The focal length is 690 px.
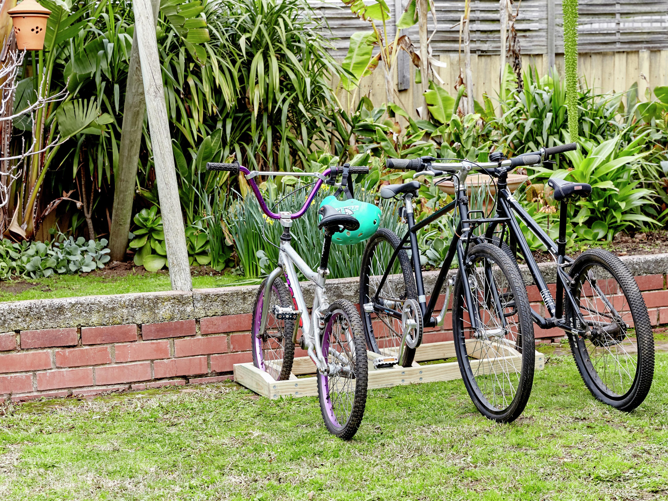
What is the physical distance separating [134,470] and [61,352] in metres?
1.19

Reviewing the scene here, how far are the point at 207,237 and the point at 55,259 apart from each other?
3.35ft

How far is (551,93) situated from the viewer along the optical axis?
19.4 feet

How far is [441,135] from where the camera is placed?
6.32 m

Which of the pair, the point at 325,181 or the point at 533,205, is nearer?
the point at 325,181

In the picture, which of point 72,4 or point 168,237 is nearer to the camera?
point 168,237

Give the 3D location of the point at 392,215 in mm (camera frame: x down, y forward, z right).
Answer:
(-223, 4328, 368)

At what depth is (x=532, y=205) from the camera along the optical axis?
5.00m

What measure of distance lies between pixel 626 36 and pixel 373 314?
18.9ft

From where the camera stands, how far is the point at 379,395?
351 centimetres

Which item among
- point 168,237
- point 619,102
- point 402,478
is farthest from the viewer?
point 619,102

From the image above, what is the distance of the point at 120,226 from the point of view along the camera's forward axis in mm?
4691

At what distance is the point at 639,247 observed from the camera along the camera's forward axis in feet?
16.0

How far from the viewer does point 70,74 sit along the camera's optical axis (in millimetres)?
4496

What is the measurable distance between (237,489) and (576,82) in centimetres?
412

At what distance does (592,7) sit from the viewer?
7828 mm

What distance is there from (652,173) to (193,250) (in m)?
3.68

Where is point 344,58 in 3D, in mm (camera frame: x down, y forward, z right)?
(-1976, 7043, 105)

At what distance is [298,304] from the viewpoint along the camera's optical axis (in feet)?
10.5

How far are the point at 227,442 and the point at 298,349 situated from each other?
1.17m

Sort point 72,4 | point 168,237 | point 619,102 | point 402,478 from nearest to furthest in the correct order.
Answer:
point 402,478, point 168,237, point 72,4, point 619,102

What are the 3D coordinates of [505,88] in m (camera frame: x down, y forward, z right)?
(-1.68, 7.10, 1.78)

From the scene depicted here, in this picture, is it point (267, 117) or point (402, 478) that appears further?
point (267, 117)
